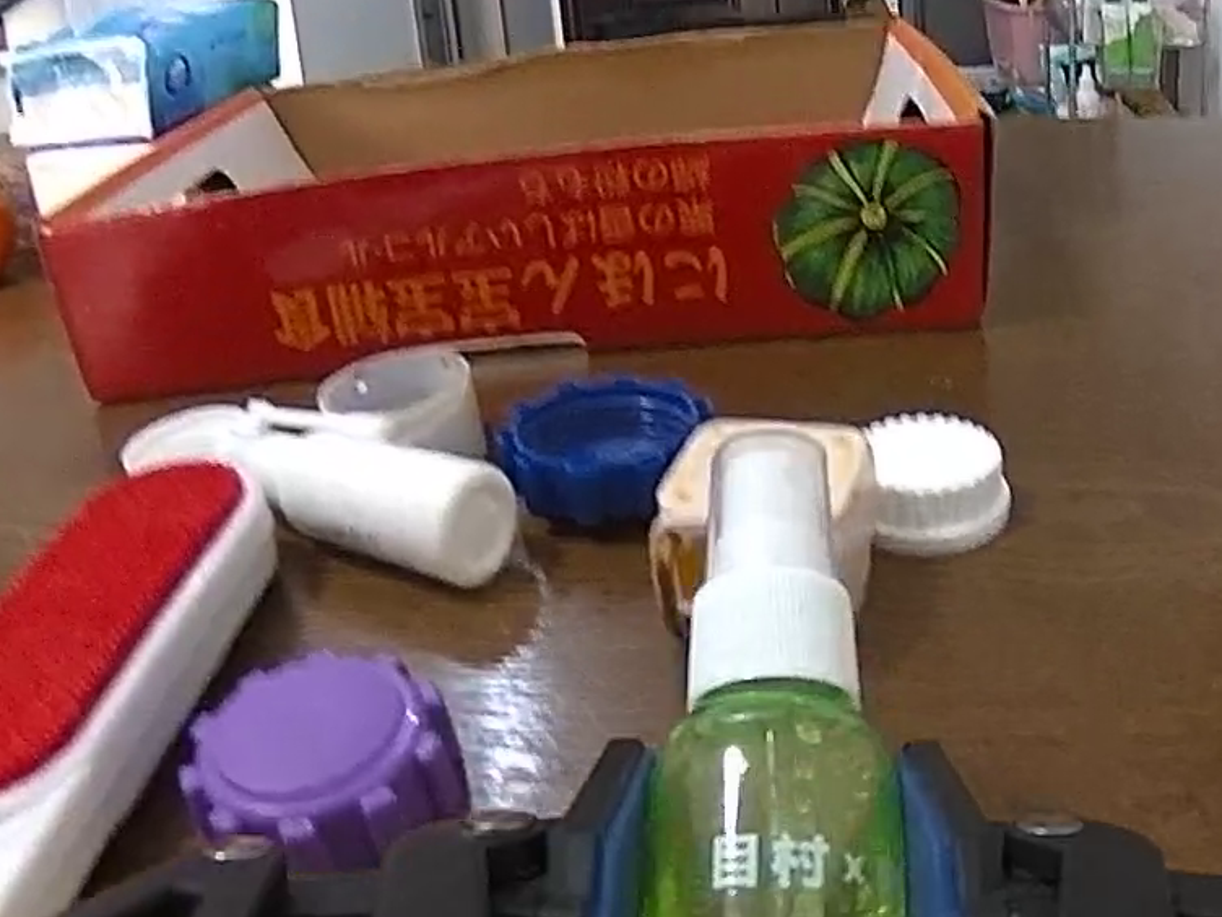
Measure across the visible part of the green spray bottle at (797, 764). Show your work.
True span ~ 2.5 cm
Edges: (656, 768), (893, 762)
Span in the image = sqrt((893 - 656)**2 + (768 - 762)**2) = 237 px
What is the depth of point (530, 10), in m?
4.294
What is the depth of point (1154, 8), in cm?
186.3
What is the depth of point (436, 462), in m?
0.272
